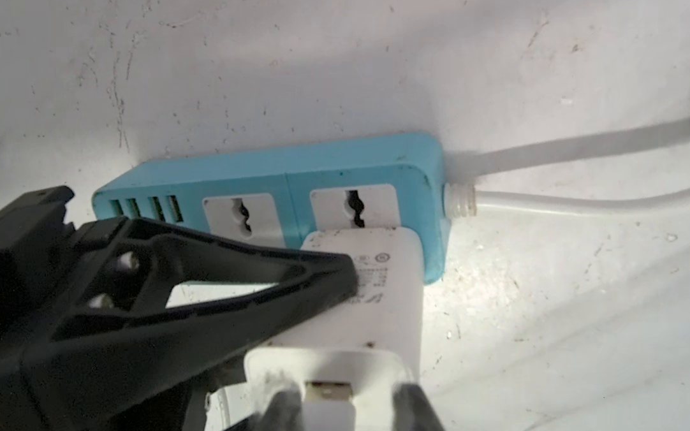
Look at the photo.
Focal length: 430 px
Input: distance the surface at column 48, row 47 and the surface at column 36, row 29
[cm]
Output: 1
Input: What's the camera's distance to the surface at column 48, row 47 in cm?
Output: 21
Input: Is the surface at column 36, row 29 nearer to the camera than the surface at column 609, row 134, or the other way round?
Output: surface at column 609, row 134
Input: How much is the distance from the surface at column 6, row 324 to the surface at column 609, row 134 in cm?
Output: 20
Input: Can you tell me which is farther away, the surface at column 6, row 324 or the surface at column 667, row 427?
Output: surface at column 667, row 427
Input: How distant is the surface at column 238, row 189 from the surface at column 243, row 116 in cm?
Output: 4
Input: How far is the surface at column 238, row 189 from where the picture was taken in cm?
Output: 17
